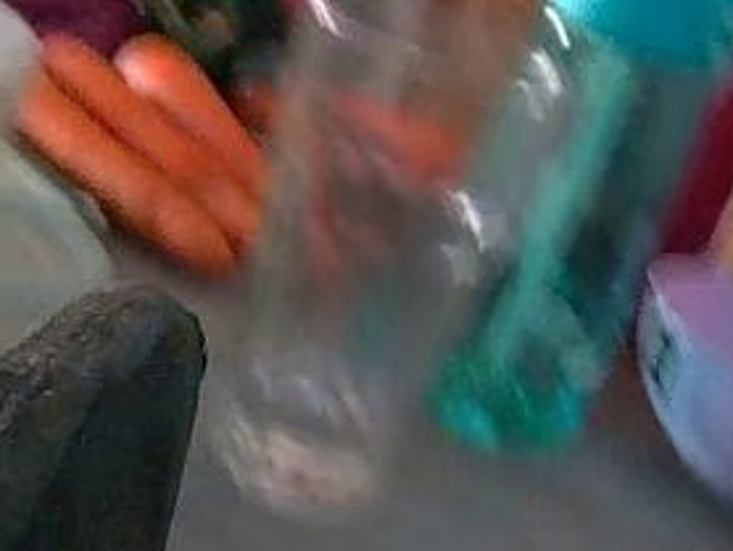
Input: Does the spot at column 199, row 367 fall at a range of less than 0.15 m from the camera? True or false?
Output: true
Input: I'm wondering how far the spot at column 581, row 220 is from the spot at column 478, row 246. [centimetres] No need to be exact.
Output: 8 cm
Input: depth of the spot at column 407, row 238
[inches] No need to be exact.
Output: 11 in
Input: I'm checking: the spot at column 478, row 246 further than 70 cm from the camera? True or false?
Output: false
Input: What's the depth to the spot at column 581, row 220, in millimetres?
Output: 359 mm
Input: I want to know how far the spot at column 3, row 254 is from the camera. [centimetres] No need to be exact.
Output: 32 cm
